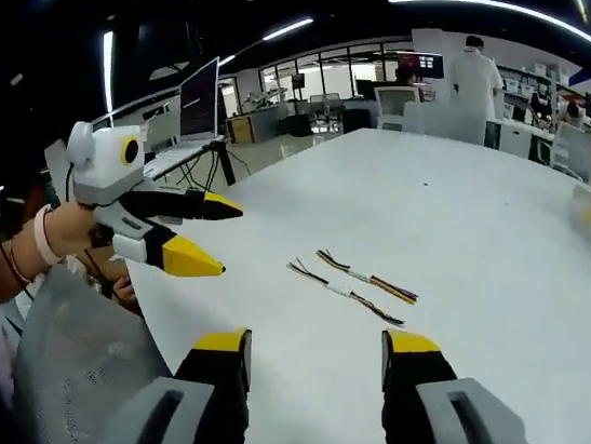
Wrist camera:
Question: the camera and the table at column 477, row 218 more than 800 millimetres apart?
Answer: No.

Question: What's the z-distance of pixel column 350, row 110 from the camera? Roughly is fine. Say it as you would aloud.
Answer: Three thousand nine hundred seventy-one millimetres.

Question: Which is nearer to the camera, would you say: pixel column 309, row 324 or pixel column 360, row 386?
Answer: Pixel column 360, row 386.

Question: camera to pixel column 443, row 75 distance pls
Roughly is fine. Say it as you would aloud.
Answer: Two thousand fifty millimetres.

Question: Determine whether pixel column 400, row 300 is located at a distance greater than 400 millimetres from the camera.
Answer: No.

